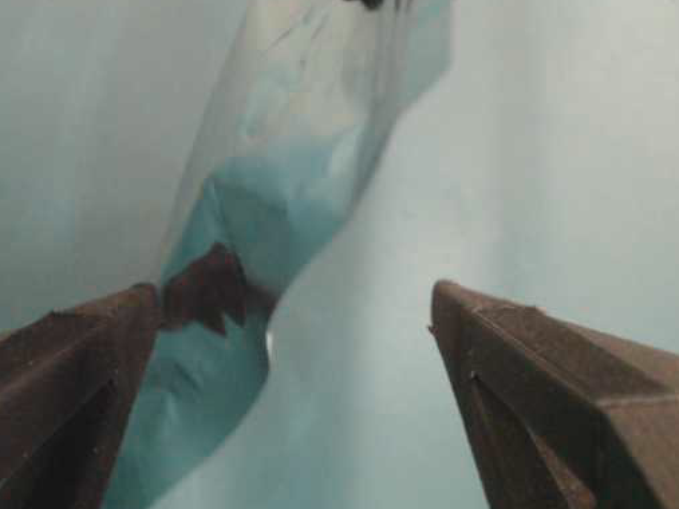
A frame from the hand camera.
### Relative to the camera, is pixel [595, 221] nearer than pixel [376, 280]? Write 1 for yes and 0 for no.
0

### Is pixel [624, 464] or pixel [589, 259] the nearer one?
pixel [624, 464]

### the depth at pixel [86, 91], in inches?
10.9 inches

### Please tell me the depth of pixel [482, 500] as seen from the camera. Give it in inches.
9.3 inches

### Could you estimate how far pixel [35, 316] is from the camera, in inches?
9.0 inches

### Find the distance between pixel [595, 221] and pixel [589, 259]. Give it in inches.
0.7 inches

